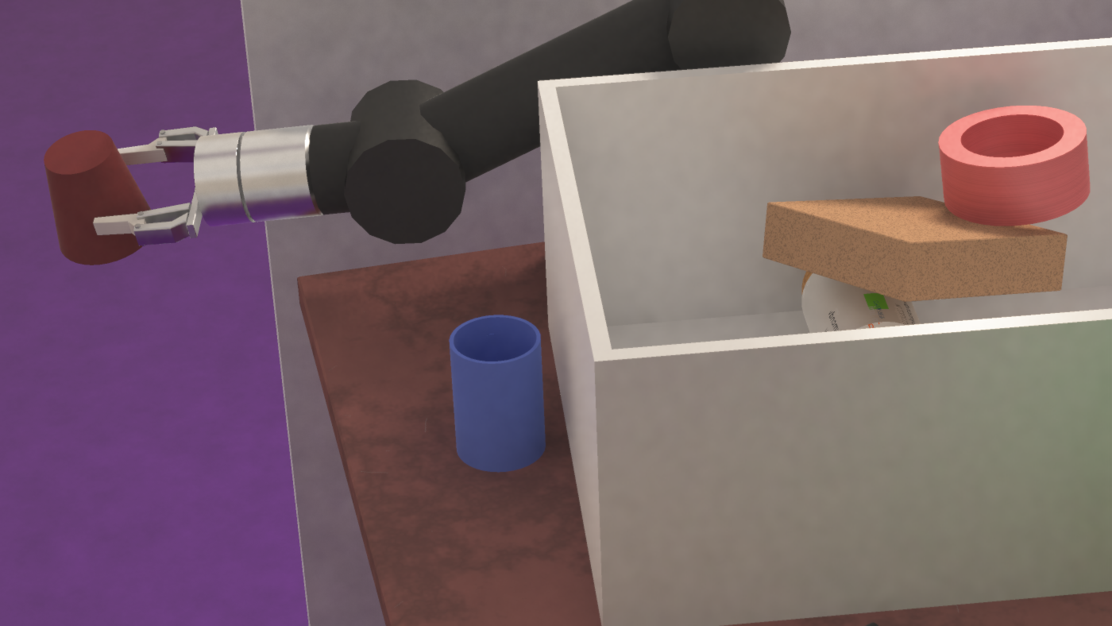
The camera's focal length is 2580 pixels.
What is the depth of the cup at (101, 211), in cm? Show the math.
Real size ≈ 10.7 cm
Endpoints: (87, 130), (111, 262)
Size in pixels = √((111 − 87)² + (262 − 130)²) = 134 px
Depth = focal length × real size ÷ size in pixels = 2580 × 10.7 ÷ 134 = 206.0 cm
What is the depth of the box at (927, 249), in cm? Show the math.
Real size ≈ 22.2 cm
Endpoints: (763, 249), (1065, 249)
Size in pixels = 1065 − 763 = 302 px
Depth = focal length × real size ÷ size in pixels = 2580 × 22.2 ÷ 302 = 189.7 cm
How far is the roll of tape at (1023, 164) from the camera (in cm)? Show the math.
Real size ≈ 10.7 cm
Endpoints: (941, 170), (1088, 160)
Size in pixels = √((1088 − 941)² + (170 − 160)²) = 147 px
Depth = focal length × real size ÷ size in pixels = 2580 × 10.7 ÷ 147 = 187.8 cm
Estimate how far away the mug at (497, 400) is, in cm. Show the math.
Real size ≈ 11.5 cm
Endpoints: (493, 315), (501, 471)
Size in pixels = √((501 − 493)² + (471 − 315)²) = 156 px
Depth = focal length × real size ÷ size in pixels = 2580 × 11.5 ÷ 156 = 190.2 cm
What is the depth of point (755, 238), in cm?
204.0
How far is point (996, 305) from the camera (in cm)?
207.5
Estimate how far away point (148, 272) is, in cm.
399.5
